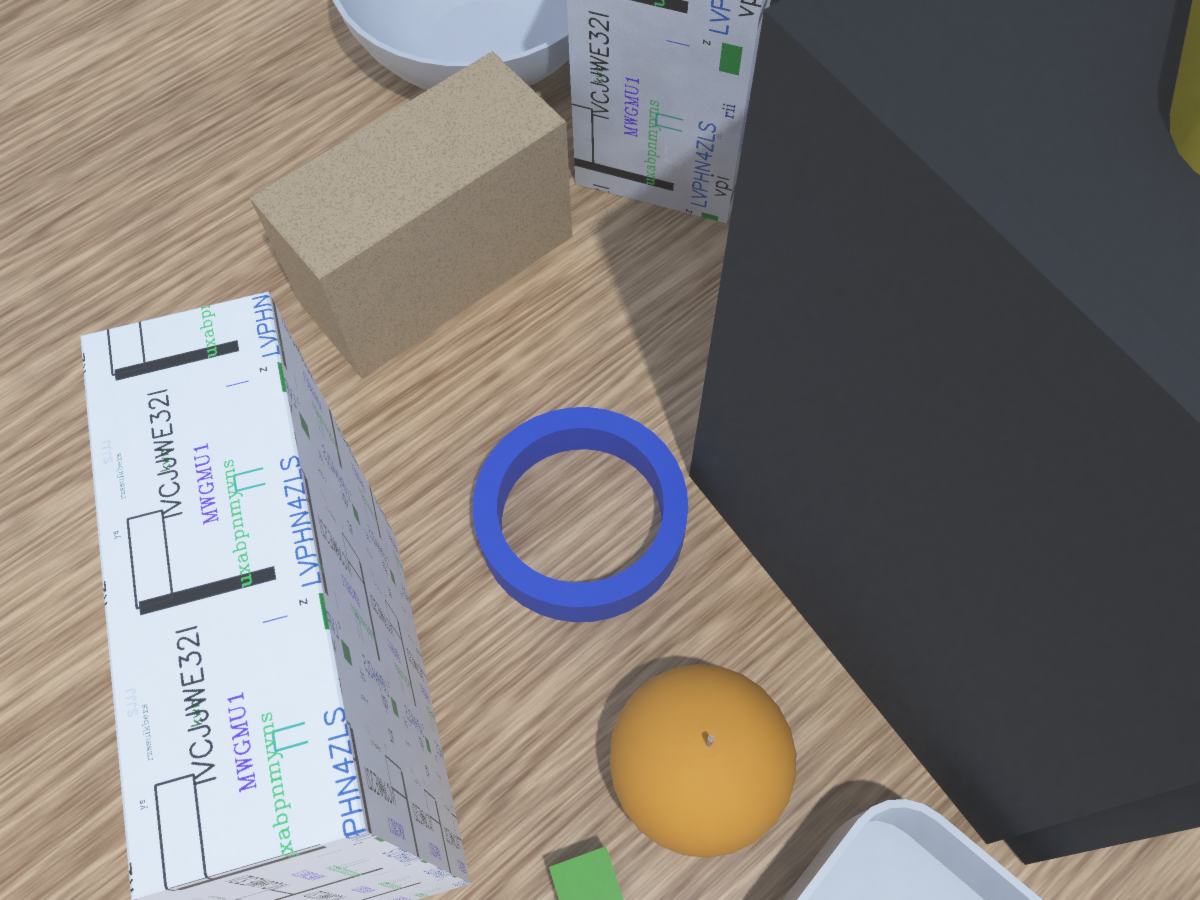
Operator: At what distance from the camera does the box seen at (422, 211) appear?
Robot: About 48.0 cm.
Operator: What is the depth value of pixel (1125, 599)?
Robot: Estimated at 27.1 cm.
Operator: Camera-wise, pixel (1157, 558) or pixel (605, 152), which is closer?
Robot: Pixel (1157, 558) is the nearer one.
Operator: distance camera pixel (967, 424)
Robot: Depth: 28.8 cm.
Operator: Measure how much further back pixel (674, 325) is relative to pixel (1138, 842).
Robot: Something like 10.8 cm.
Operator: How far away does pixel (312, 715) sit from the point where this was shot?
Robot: Its depth is about 26.7 cm.
